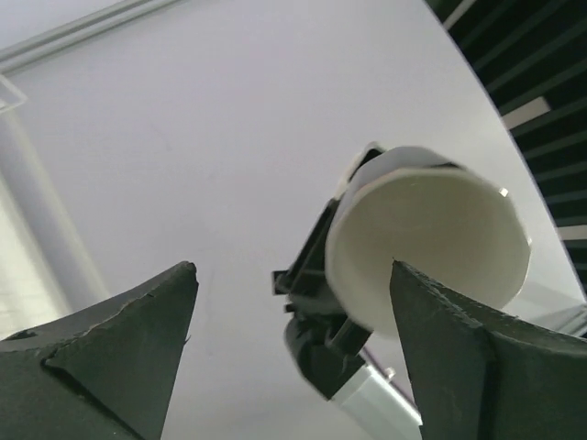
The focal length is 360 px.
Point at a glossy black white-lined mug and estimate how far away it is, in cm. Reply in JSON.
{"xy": [415, 208], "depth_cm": 18.9}
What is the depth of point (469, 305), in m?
0.095
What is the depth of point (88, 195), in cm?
66.8
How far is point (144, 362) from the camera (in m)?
0.098
